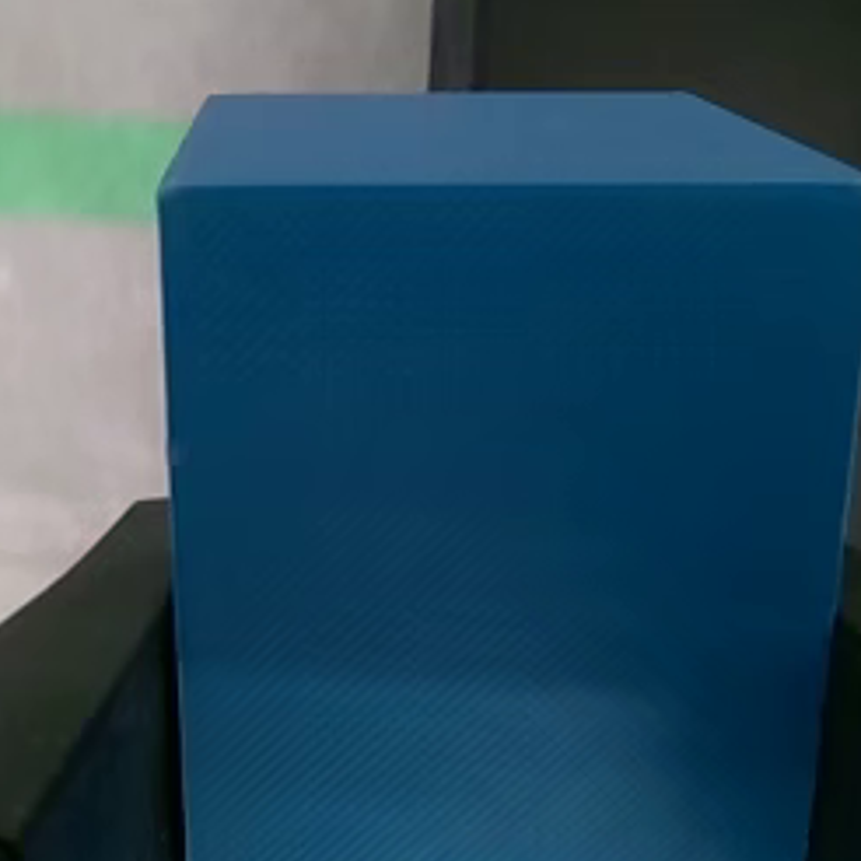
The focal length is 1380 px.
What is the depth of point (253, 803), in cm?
8.5
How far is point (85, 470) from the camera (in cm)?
25.5
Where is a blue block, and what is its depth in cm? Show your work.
Location: (519, 358)
Opposite edges: (180, 630), (827, 630)
Size in pixels = 827 - 180 = 647 px
Real size ≈ 3.9 cm
Depth = focal length · real size / size in pixels = 1380 · 3.9 / 647 = 8.3 cm
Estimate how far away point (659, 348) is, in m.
0.077
